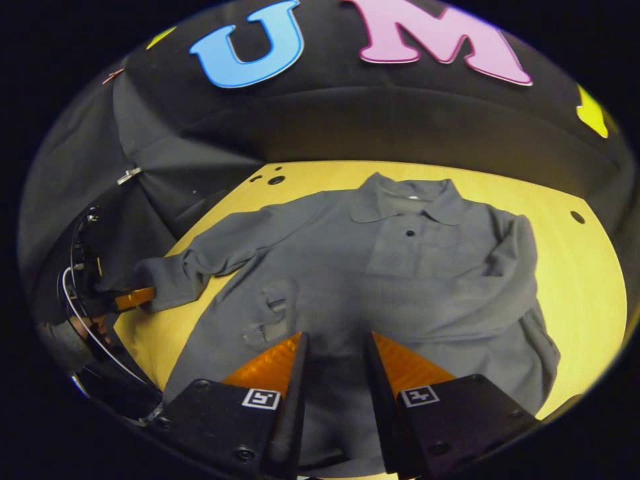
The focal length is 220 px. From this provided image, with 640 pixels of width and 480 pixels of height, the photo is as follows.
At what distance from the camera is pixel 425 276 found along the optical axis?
25.7cm

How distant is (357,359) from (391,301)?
3.23 inches

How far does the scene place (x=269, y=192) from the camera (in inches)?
21.86

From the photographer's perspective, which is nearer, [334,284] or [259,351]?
[259,351]

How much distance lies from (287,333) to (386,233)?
233 mm

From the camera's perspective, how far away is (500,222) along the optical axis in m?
0.269

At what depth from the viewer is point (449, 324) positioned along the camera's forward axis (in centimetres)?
18.1

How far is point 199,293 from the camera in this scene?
311 mm

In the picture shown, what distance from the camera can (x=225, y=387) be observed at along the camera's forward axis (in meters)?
0.063

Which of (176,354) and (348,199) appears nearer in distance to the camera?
(176,354)

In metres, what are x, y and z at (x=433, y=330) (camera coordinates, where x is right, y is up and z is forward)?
(0.116, -0.106, 0.181)

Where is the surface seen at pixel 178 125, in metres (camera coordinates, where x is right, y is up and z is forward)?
(-0.495, 0.453, 0.512)

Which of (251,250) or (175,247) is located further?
(175,247)

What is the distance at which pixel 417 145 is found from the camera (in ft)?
1.461

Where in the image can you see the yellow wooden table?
(589, 286)

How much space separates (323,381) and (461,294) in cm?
18.7

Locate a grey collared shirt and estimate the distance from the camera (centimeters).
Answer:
[407, 280], 25.1 centimeters

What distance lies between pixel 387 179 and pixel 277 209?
24.6cm

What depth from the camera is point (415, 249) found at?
0.982ft
